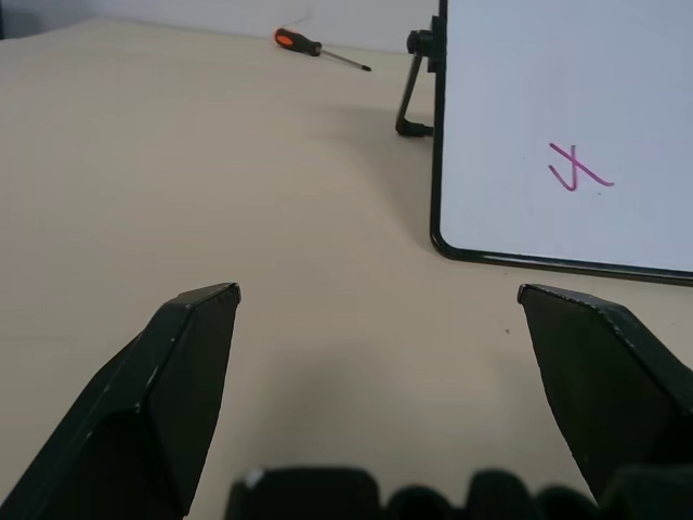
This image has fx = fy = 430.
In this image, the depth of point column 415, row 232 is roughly 22 centimeters.
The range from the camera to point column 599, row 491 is 7 centimeters.
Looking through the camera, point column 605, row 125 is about 23 centimeters away.
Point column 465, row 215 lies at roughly 21 centimeters from the camera.
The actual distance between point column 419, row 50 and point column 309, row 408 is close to 21 centimeters.
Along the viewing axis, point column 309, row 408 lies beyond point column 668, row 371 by 6 centimeters.
